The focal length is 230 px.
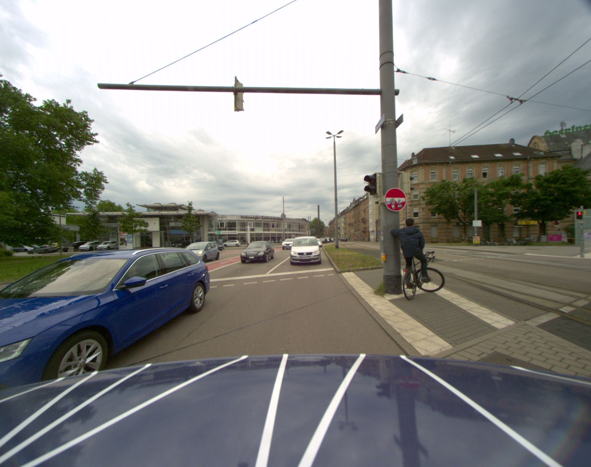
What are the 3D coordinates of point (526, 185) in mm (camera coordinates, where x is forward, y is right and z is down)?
(36210, 34633, -7107)

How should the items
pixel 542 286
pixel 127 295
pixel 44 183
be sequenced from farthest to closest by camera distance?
pixel 44 183, pixel 542 286, pixel 127 295

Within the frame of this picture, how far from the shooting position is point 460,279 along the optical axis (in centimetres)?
868

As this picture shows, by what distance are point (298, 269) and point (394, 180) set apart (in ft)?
169

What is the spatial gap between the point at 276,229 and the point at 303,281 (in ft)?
168

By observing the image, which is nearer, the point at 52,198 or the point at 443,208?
the point at 52,198

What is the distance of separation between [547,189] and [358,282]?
44.8 metres

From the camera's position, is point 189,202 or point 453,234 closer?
point 189,202

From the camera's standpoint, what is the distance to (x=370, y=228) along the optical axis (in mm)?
74097

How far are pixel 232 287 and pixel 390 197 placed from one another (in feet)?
19.0

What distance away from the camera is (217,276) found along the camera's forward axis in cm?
1047

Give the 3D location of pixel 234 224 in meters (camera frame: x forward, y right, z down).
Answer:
(53.06, -14.40, -1.99)

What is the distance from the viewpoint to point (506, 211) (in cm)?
4426

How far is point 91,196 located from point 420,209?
5110 centimetres

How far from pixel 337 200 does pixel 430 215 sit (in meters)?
26.6

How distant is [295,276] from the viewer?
32.3 feet

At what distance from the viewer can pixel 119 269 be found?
325 cm

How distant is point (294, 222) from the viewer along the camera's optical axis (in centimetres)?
6887

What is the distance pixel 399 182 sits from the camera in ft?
171

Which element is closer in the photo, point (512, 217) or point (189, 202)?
point (189, 202)

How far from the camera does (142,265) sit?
3.57 metres

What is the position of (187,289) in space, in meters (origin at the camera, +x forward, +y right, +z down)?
(4.41, -2.16, 1.11)

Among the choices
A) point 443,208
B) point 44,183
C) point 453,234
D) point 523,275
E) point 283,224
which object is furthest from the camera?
point 283,224
